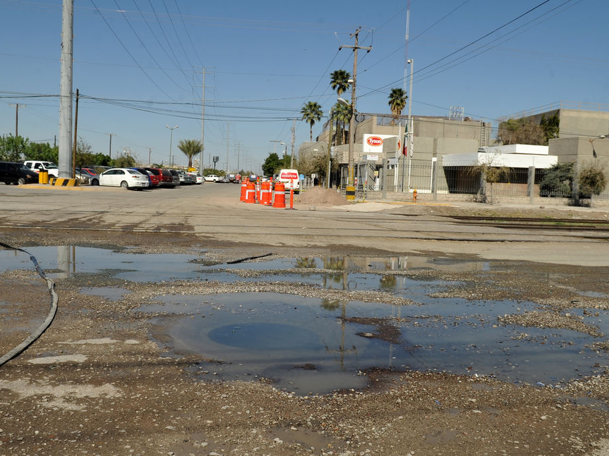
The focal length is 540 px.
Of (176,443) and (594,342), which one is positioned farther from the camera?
(594,342)

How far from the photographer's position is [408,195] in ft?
123

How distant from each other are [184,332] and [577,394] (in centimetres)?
350

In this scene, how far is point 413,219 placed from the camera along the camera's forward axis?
76.5 ft

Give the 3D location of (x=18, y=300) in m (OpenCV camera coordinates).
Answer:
(-3.39, 0.86, 6.30)

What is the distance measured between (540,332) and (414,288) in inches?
95.7

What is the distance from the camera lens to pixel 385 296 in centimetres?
743

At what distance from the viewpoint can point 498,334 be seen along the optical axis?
5.72 meters

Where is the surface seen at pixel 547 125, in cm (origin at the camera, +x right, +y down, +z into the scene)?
(3065, -1289, 6848)

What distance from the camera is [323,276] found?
883 centimetres

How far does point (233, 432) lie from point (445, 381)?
6.08 ft

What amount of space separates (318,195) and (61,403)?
92.3 feet

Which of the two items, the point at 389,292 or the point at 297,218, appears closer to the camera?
the point at 389,292

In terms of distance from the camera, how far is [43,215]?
16.9 metres

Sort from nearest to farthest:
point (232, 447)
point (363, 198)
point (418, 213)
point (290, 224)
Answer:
point (232, 447) → point (290, 224) → point (418, 213) → point (363, 198)

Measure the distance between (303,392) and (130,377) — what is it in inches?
52.4

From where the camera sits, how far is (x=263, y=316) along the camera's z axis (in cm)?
607

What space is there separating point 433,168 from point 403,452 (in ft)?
120

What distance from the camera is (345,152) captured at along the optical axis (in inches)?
2456

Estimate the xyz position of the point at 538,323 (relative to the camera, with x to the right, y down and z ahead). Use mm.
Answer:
(2688, 1099, 6243)

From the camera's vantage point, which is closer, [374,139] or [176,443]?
[176,443]

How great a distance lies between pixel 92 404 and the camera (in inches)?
141

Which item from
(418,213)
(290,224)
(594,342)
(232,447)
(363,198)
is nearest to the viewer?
(232,447)
